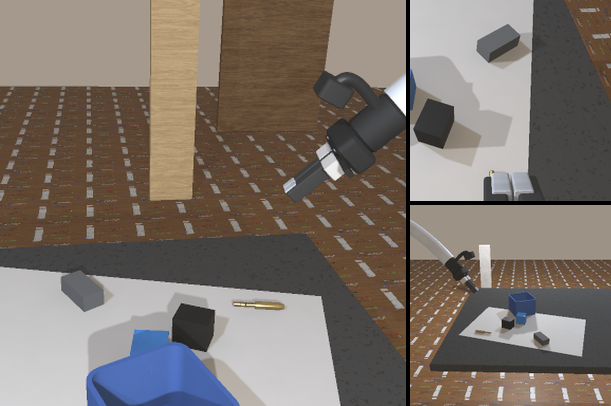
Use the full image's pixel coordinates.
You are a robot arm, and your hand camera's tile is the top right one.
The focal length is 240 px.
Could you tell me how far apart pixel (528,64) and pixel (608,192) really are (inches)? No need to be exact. 9 in
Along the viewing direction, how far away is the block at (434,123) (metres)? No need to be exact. 0.27 m
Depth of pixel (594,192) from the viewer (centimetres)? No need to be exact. 31 cm
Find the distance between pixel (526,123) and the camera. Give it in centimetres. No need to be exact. 34 cm
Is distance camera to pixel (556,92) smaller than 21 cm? no
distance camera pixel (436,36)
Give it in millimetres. 393 mm
